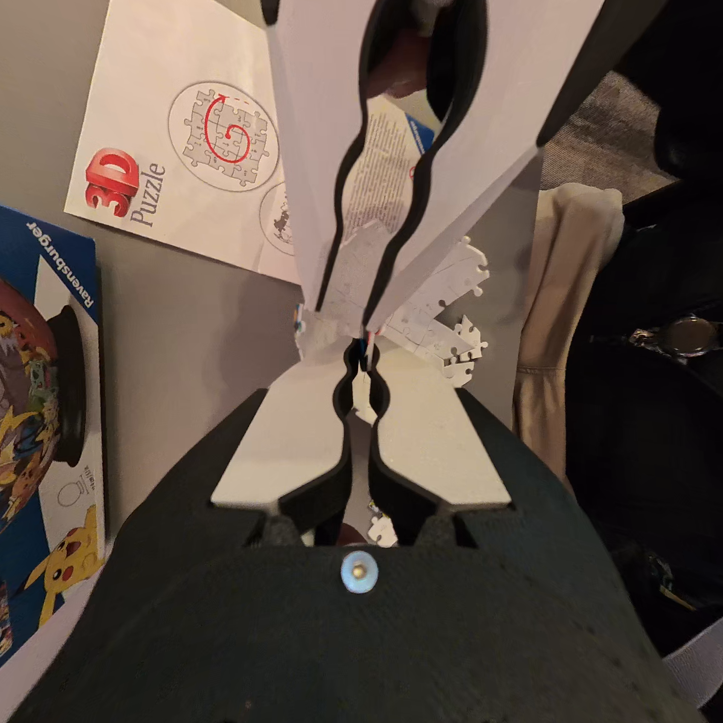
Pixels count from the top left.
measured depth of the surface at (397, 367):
4.0 inches
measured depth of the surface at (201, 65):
7.3 inches
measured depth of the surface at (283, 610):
1.8 inches
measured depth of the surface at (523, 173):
10.8 inches
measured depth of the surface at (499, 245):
10.8 inches
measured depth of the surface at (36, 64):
6.3 inches
